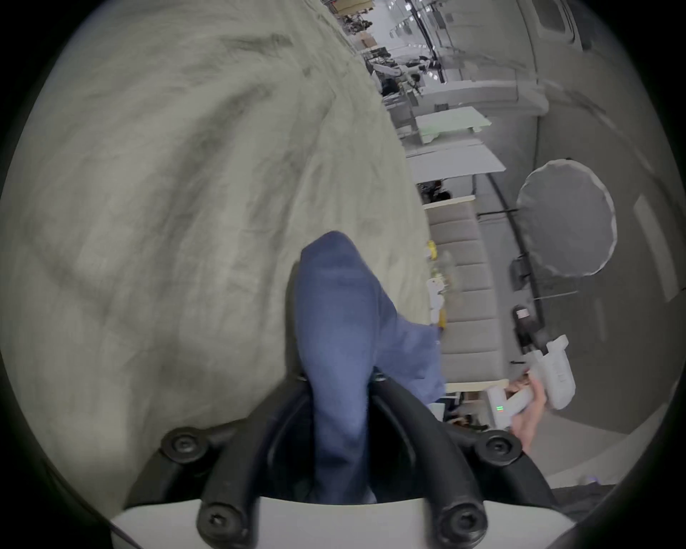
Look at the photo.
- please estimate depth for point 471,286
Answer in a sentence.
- It's about 95.9 cm away.
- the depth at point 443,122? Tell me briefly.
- Estimated at 284.0 cm.
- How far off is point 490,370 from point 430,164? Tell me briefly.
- 298.9 cm
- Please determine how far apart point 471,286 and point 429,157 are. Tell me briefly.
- About 283.0 cm, straight-line.
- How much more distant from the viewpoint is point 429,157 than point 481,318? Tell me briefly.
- Roughly 194.0 cm.
